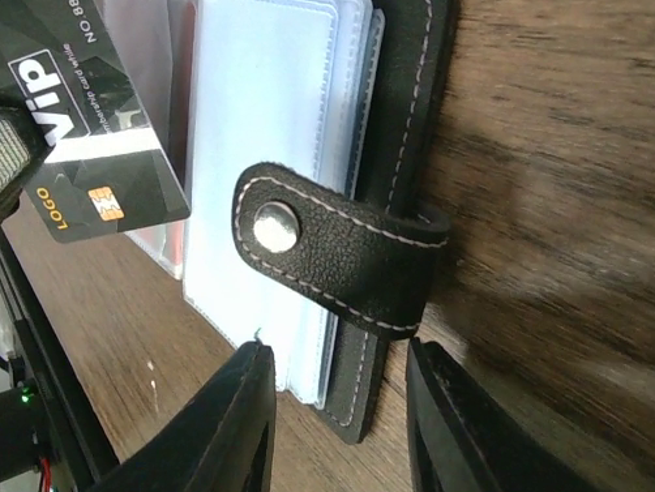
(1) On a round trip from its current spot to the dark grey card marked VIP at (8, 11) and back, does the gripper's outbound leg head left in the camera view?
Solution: Yes
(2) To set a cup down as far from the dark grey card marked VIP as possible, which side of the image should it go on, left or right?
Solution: Right
